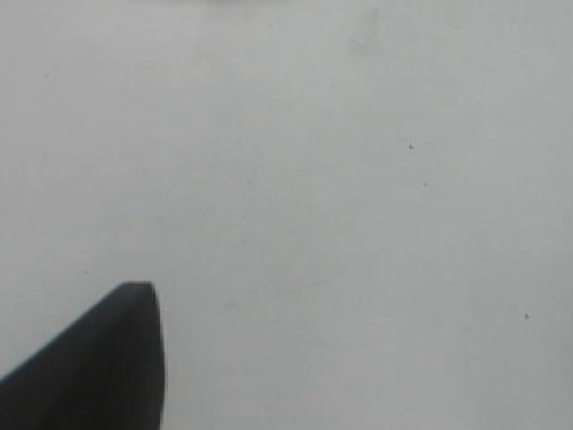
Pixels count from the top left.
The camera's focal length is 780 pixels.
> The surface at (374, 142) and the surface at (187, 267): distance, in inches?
Straight line: 4.8 inches.
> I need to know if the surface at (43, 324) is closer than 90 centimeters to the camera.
Yep
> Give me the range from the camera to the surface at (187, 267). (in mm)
Depth: 409 millimeters.
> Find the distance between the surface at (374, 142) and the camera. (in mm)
I'd estimate 441 millimeters.
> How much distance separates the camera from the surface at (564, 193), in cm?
Its depth is about 41.0 centimeters.
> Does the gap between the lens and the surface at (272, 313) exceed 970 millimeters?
Nope
